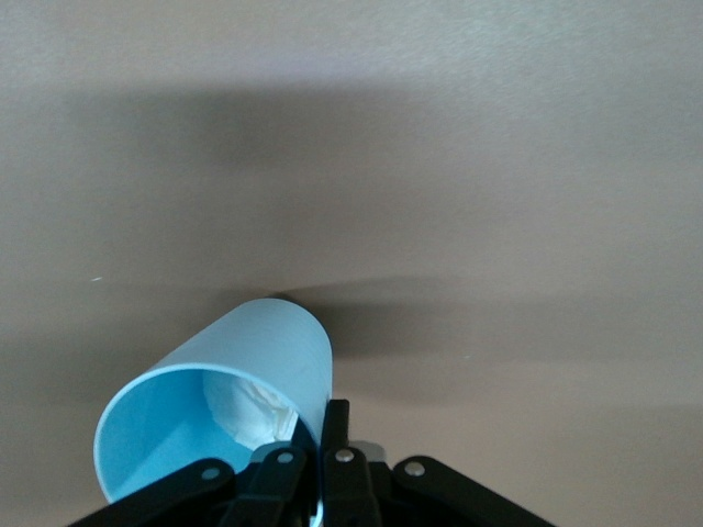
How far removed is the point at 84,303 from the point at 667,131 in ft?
0.924

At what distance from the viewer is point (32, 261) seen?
0.210 meters

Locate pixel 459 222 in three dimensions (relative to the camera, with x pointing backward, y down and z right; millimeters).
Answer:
(-191, -19, 47)

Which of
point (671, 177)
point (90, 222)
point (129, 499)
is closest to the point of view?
point (129, 499)

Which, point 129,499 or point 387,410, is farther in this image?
point 387,410

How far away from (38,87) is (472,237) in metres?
0.197

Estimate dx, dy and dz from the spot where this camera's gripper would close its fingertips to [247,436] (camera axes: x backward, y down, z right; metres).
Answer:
(-0.040, 0.023, -0.040)

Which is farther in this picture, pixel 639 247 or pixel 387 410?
pixel 387 410

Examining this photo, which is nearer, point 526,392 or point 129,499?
point 129,499

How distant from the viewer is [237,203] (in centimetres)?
19.3

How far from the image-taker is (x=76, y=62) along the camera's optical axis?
0.172 m

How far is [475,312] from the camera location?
0.209 m

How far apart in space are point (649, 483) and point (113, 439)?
286mm

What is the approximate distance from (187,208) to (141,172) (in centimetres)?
2.5

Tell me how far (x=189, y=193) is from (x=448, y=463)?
20.7 centimetres

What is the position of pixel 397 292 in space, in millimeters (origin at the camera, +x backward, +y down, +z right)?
(-207, 13, 21)

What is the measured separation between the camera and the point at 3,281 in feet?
0.707

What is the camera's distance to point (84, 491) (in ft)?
0.908

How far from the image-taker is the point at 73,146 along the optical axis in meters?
0.186

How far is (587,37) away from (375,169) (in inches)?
3.72

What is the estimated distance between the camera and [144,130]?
182 millimetres

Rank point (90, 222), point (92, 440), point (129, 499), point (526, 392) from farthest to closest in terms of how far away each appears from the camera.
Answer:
point (92, 440) → point (526, 392) → point (90, 222) → point (129, 499)

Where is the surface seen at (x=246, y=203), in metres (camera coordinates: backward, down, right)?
(-0.193, -0.028, -0.049)

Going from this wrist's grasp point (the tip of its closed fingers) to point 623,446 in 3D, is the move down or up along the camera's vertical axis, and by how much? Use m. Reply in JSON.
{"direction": "down", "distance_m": 0.043}

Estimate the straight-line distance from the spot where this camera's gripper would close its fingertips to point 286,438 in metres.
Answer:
0.052

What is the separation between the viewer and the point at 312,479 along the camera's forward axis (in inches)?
4.96

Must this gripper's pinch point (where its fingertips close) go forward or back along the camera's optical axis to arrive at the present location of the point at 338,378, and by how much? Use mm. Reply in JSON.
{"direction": "forward", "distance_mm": 65}
